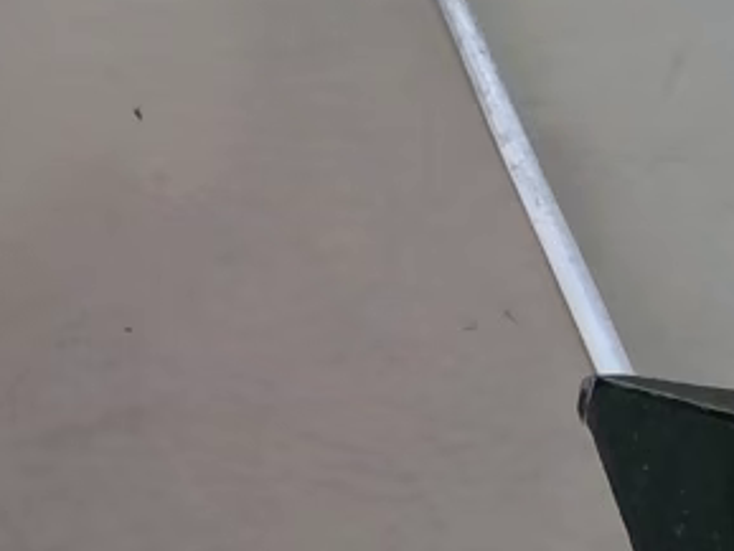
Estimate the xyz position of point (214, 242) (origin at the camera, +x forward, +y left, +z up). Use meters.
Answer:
(0.202, 0.031, 0.007)

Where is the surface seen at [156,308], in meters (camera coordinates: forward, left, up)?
(0.194, 0.041, -0.006)

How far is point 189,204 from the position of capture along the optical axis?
0.669 feet

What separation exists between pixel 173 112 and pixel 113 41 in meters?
0.021

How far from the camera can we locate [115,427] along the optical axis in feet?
0.596

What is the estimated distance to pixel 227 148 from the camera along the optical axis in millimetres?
210

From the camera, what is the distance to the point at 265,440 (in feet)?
0.623

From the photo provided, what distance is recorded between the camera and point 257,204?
0.208m

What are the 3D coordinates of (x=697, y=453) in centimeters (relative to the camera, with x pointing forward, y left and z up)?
(8.9, -2.7, -1.5)

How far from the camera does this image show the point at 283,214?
0.208 metres

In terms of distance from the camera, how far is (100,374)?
7.29 inches

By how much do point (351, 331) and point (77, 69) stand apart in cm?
8.0

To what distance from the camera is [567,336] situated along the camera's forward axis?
8.40 inches

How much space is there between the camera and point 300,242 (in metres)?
0.207
